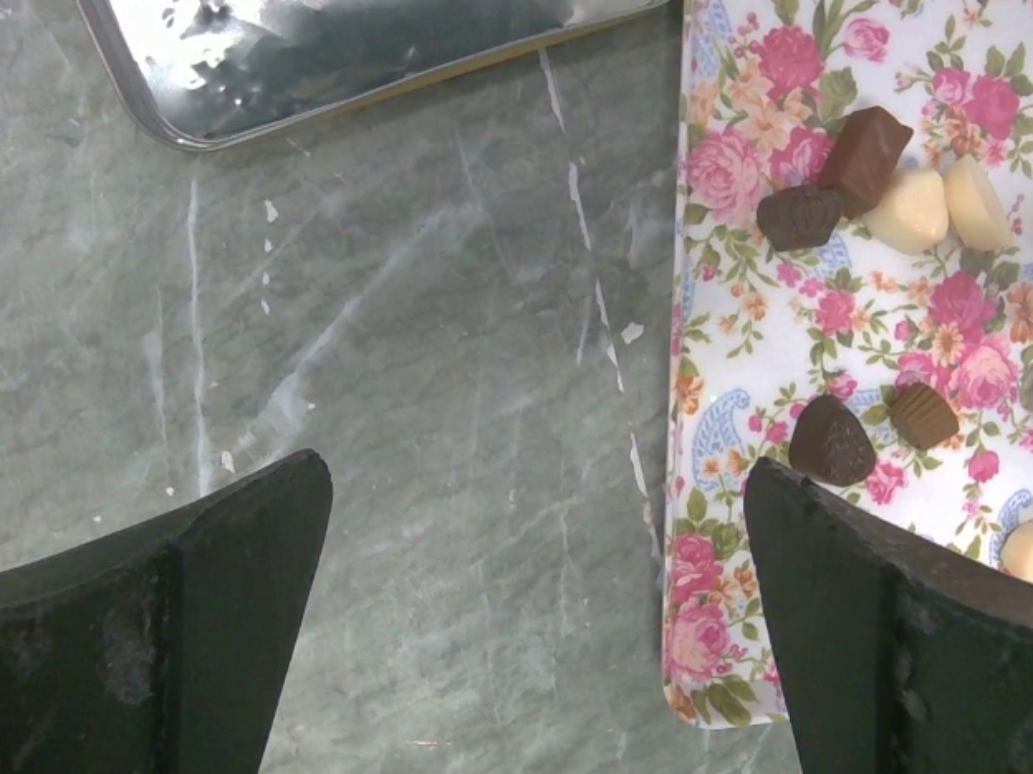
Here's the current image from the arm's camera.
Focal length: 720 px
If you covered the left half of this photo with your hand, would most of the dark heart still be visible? yes
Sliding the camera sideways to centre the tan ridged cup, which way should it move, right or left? right
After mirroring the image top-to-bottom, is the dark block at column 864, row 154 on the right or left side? right
